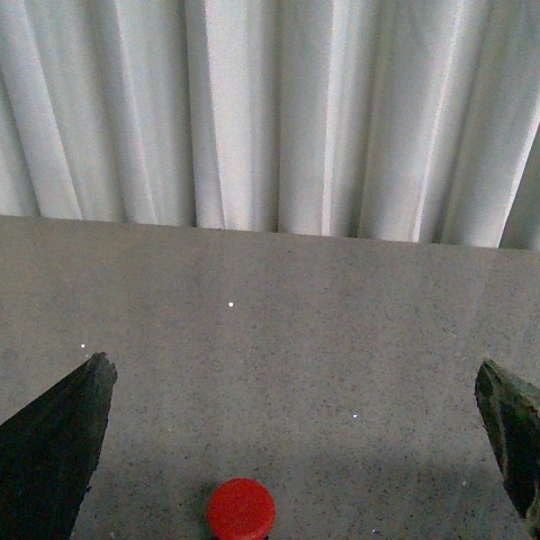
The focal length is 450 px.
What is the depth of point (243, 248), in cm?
67.7
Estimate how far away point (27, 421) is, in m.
0.08
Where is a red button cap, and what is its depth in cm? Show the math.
Position in the image: (241, 514)
Edge pixels: (208, 509), (275, 509)
Span in the image = 275 − 208 = 67 px
Physical span ≈ 3.8 cm
Distance = focal length × physical span / span in the image = 450 × 3.8 / 67 = 25.5 cm
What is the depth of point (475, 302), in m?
0.54
